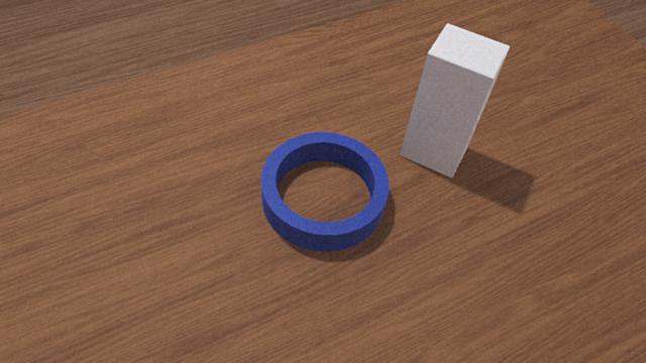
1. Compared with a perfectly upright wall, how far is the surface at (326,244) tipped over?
~0 degrees
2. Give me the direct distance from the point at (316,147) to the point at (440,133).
~9.9 cm
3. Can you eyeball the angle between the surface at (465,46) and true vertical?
~90 degrees
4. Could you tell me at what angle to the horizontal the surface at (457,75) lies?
~90 degrees
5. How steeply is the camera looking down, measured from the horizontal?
~53 degrees
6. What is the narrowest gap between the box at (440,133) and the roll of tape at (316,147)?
~3.2 cm
